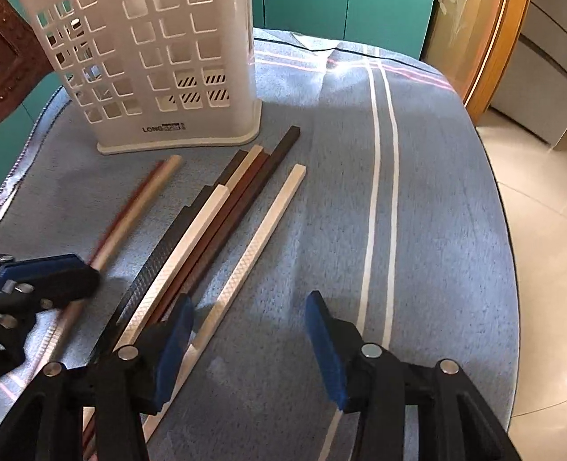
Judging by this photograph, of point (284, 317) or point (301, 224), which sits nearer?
point (284, 317)

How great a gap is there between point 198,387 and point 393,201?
0.144 metres

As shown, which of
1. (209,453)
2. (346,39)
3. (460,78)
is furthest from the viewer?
(346,39)

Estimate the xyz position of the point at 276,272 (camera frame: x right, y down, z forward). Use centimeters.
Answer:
(-0.4, 2.1, 13.5)

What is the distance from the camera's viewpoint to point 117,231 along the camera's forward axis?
0.146 metres

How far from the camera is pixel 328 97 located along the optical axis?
20.3 cm

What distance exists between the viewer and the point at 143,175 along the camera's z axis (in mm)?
170

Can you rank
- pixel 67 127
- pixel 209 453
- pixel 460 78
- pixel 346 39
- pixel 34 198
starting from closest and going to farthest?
pixel 209 453 → pixel 34 198 → pixel 67 127 → pixel 460 78 → pixel 346 39

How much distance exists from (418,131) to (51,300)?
0.250 metres

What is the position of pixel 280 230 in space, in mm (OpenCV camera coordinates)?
(-2, 0, 147)

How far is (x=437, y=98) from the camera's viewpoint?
0.659 ft

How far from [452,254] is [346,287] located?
0.067 meters

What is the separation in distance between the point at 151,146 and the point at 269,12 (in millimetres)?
1380

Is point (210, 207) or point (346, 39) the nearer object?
point (210, 207)

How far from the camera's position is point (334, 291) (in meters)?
0.130

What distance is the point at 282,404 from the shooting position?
0.102 metres

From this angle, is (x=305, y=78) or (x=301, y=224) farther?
(x=305, y=78)

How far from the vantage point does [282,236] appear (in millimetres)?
145

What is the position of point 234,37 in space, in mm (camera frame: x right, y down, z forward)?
(-23, -103, 118)

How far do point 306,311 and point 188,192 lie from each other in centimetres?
10.2

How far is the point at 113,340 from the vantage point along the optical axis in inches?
4.37

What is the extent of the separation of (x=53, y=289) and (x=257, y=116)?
0.172 m

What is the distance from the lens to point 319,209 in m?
0.153
